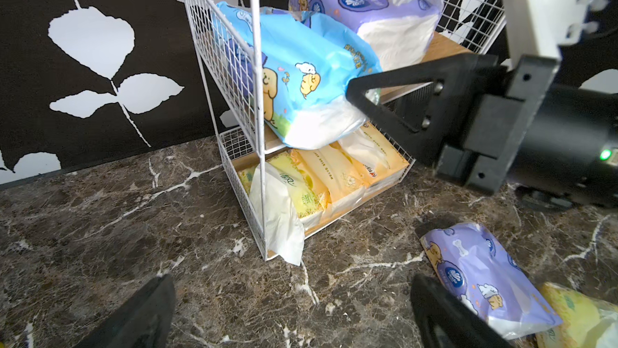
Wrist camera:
Looking down from my wrist, is the light blue pack at column 315, row 53 off to my left?
[1] Yes
[2] No
Answer: [2]
What's the image-vertical offset of the light blue pack at column 315, row 53 from the gripper's line in the wrist camera?
[1] up: 7cm
[2] down: 7cm
Answer: [1]
How far must the jaws travel forward to reach the level of the light blue pack at column 315, row 53?
[1] 21cm
[2] 5cm
[3] 8cm
[4] 13cm
Answer: [4]
